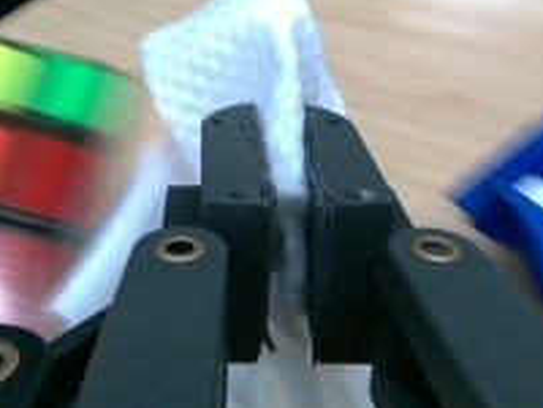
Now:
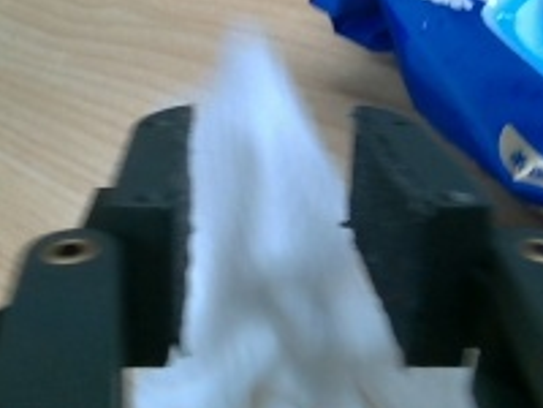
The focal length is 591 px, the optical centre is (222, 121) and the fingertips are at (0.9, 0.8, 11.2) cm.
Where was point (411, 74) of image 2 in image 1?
[540, 273]
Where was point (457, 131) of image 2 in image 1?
out of view
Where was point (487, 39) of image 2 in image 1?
out of view
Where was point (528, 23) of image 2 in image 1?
out of view
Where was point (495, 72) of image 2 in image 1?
out of view
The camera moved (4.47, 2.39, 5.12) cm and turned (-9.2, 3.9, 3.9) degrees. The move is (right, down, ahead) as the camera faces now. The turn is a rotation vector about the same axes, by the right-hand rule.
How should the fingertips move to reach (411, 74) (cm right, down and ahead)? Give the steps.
Match in image 1: (540, 273)
Lens distortion: small
With the camera's turn undone = (540, 273) rotated by (9.2, -3.9, -3.9) degrees = (489, 153)
Disparity in y = 153 - 74 = 79 px
Pixels from centre = 153 - 121 = 32 px
Depth = (focal length * move down - pixels from centre * move ahead) / disparity = (591 * 2.39 - 32 * 5.12) / 79 = (1412.49 - 163.84) / 79 = 1248.65 / 79 = 15.8 cm
Right of the camera = (x - centre x) * depth / focal length = (411 - 222) * 15.8 / 591 = 5.1 cm
Down from the camera = (y - centre y) * depth / focal length = (74 - 121) * 15.8 / 591 = -1.3 cm
Offset = (right, down, depth) - fingertips = (5.1, -1.3, 15.8) - (0.9, 0.8, 11.2) = (4.2, -2.1, 4.6) cm
Between the fingers? no
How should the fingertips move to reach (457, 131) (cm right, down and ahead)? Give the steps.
Match in image 1: out of view, so can't triangulate
Estimated depth ≈ 14.1 cm
Right of the camera = (x - centre x) * depth / focal length = (457 - 222) * 14.1 / 591 = 5.6 cm
Down from the camera = (y - centre y) * depth / focal length = (131 - 121) * 14.1 / 591 = 0.2 cm
Offset = (right, down, depth) - fingertips = (5.6, 0.2, 14.1) - (0.9, 0.8, 11.2) = (4.7, -0.6, 2.9) cm
Between the fingers? no
